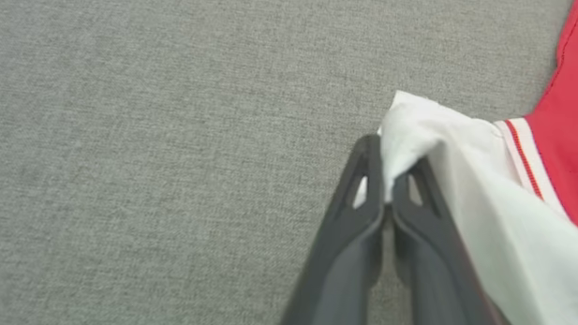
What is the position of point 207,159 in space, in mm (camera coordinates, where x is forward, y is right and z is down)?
(190, -31, -2)

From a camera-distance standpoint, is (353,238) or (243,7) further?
(243,7)

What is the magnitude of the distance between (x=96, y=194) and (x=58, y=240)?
0.019 metres

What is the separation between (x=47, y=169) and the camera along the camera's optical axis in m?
0.187

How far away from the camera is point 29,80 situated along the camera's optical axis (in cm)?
21.2

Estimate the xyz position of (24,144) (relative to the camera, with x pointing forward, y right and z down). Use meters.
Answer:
(0.193, -0.100, -0.008)

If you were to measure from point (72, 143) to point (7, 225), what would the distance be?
3.6cm

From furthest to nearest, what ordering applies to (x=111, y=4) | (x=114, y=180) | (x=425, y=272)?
(x=111, y=4), (x=114, y=180), (x=425, y=272)

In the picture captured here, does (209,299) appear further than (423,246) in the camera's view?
Yes

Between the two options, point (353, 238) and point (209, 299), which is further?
point (209, 299)

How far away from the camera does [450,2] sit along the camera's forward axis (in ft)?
0.842

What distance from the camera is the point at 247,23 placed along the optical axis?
0.776 ft

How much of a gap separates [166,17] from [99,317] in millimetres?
145

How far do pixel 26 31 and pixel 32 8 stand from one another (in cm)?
1.7

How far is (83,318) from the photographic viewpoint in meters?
0.159

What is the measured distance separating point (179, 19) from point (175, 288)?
0.450 ft

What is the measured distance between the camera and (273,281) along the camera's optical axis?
164mm

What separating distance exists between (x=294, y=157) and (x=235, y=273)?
0.051 meters

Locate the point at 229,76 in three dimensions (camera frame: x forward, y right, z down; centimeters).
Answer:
(21.5, -2.6, -4.0)

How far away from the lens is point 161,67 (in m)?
0.217

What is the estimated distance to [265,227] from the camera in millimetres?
174

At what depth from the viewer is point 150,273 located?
0.166 metres

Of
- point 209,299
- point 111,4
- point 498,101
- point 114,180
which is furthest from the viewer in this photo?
point 111,4
